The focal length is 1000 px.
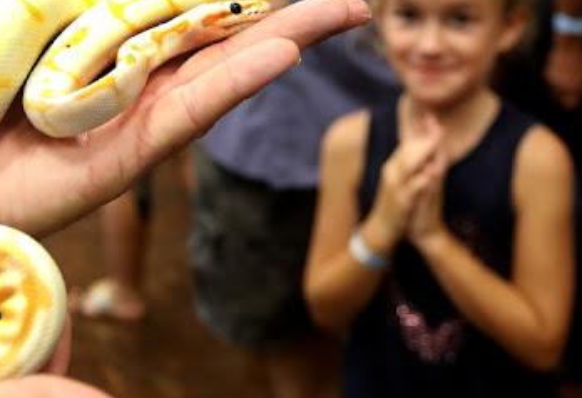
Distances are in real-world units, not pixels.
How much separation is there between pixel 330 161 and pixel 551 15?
4.21ft

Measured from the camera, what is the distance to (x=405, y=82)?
1540 millimetres

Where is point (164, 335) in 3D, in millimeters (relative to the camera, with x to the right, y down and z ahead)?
(-384, 412, 3067)

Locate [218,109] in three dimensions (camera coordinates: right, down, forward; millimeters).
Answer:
(-64, -79, 878)

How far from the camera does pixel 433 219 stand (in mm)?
1433

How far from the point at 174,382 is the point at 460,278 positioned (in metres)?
1.53

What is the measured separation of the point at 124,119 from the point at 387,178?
577mm

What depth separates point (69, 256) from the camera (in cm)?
359

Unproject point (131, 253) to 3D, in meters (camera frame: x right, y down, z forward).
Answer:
(-0.50, 0.17, 3.13)

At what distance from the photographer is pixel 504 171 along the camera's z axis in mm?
1499

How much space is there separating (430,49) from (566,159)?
263 mm

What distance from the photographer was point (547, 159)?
4.90ft

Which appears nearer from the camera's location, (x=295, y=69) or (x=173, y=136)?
(x=173, y=136)

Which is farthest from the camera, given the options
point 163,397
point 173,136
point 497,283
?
point 163,397

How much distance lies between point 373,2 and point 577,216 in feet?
4.17

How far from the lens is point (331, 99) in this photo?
5.80ft

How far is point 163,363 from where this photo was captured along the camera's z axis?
9.50 ft

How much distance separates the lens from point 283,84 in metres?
1.75

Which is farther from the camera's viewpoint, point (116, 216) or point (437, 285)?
point (116, 216)

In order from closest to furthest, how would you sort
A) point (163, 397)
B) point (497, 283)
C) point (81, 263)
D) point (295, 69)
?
point (497, 283)
point (295, 69)
point (163, 397)
point (81, 263)

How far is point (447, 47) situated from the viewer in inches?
58.3

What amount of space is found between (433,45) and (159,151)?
2.26 feet
